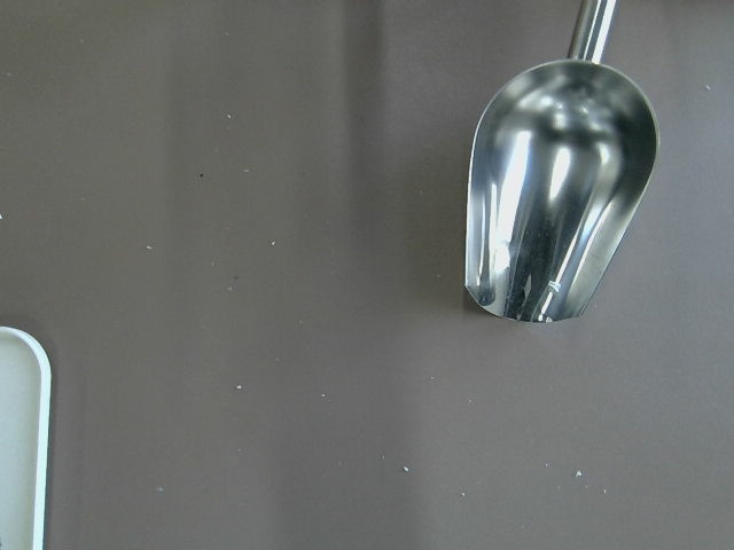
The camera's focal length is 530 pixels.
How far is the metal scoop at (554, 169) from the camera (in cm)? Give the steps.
True size ≈ 14.6 cm
Edge pixels: (485, 308), (607, 66)
Size in pixels = √((607 - 485)² + (308 - 66)²) = 271 px
Depth = focal length × true size / size in pixels = 530 × 14.6 / 271 = 28.6 cm
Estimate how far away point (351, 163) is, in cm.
34.3
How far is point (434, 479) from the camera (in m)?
0.325
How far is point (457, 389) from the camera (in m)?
0.326
